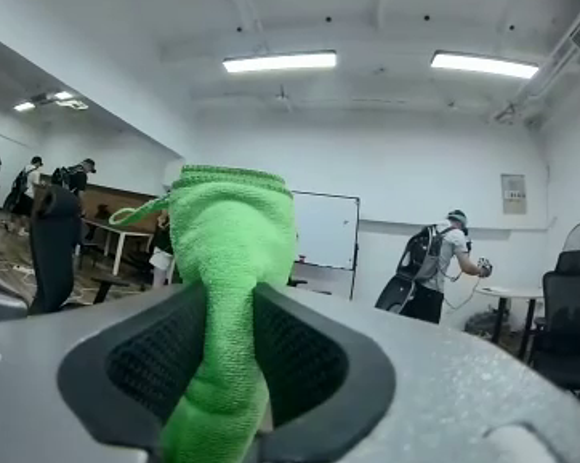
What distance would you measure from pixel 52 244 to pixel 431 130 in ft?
13.49

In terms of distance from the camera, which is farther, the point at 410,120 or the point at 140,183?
the point at 140,183

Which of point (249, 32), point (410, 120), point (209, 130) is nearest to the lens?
point (249, 32)

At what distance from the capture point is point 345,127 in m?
3.27

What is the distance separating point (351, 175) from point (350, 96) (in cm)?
104.2

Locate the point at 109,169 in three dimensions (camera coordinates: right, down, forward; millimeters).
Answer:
(-3627, -1113, 3915)

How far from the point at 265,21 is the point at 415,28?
1.61 m

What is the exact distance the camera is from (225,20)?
1.90 m

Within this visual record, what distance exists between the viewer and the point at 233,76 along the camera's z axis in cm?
279.7

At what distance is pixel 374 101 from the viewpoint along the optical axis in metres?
2.98

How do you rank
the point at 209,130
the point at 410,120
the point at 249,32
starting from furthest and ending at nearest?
the point at 209,130 > the point at 410,120 > the point at 249,32

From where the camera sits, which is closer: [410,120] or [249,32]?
[249,32]

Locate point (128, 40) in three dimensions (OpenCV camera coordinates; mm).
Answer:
(-1778, -2121, 1770)

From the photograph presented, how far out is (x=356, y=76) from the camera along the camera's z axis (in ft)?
8.77

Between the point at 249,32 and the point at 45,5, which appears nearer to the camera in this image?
the point at 45,5

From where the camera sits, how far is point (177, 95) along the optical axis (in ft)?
9.46

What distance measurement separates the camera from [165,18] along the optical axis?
5.860 feet

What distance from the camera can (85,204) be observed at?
13.185 ft

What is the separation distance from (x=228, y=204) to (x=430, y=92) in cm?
361.0

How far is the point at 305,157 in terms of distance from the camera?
3360mm

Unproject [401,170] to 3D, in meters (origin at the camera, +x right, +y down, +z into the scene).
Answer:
(1.503, -0.740, 3.146)

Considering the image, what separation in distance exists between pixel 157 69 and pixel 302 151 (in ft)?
7.68

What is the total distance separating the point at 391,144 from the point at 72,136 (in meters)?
6.83
